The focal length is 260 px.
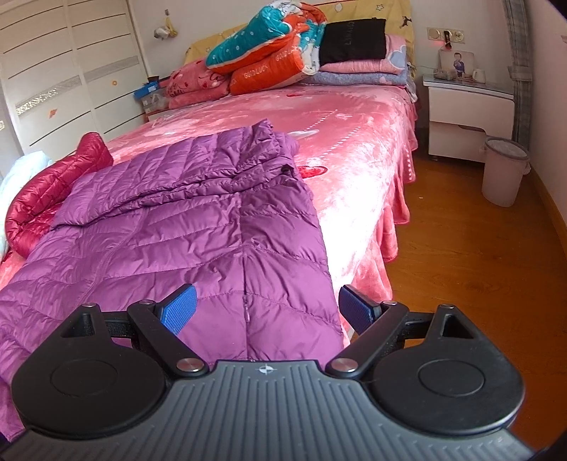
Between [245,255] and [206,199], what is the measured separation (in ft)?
0.467

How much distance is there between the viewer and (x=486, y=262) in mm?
657

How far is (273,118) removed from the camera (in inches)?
32.08

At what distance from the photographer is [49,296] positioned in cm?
25.0

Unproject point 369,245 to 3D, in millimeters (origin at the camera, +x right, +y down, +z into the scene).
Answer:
(152, 35, 379)

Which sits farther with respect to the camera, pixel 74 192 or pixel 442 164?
pixel 442 164

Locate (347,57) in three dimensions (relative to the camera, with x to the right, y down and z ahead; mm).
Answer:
(392, -822, 1093)

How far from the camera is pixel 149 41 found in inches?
82.77

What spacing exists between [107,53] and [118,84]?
403mm

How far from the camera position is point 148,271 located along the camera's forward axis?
27.3 cm

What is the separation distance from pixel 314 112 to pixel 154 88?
214.6cm

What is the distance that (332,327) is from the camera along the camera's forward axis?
9.16 inches

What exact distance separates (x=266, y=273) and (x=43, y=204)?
51.0cm

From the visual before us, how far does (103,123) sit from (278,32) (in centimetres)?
204.4

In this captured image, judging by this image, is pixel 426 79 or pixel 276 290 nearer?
pixel 276 290

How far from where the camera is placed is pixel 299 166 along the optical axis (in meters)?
0.452

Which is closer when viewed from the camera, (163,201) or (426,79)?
(163,201)

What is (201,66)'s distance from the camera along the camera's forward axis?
4.899 feet

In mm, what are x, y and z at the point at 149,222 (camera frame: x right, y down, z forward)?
(-175, 0, 363)

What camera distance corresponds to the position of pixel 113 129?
89.04 inches

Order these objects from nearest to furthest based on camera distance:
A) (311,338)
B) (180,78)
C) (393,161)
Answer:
(311,338), (393,161), (180,78)

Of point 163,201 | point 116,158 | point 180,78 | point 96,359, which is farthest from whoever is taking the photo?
point 180,78

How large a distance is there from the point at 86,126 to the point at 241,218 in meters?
2.575
